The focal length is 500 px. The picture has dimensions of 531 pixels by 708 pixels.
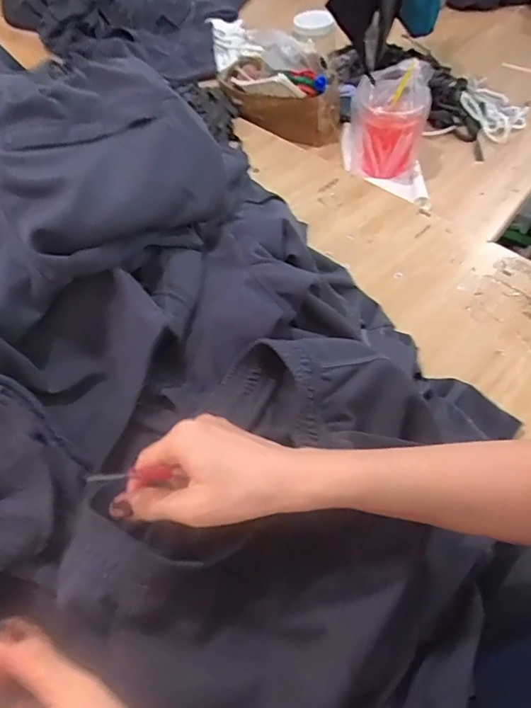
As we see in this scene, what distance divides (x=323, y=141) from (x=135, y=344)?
2.523 ft

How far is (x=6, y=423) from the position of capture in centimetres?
35.1

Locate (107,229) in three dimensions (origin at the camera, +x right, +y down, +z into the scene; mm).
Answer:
(-127, -99, 398)

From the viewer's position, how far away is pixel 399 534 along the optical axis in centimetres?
38.7

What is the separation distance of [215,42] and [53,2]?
44.6cm

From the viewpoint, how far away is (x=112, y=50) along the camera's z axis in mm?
1154

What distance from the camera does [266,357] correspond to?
1.407 feet

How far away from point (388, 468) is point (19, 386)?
0.926ft

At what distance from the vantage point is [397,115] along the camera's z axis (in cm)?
82.0

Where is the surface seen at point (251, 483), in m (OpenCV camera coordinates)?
(-0.009, 0.081, 0.312)

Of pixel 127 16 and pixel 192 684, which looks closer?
pixel 192 684

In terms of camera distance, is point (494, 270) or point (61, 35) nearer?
point (494, 270)

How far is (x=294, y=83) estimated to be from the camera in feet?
3.020

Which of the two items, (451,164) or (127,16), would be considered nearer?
(451,164)

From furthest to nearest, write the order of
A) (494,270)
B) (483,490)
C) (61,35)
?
(61,35) → (494,270) → (483,490)

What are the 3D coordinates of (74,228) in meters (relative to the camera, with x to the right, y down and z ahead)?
(-0.148, -0.097, 0.385)

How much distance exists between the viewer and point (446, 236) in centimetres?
77.7

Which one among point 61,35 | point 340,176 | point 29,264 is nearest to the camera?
point 29,264

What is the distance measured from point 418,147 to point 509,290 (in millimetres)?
375

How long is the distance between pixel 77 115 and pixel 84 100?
0.059ft

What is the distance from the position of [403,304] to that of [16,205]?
0.487 m

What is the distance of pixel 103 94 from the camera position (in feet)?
1.420

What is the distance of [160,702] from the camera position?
1.100 feet
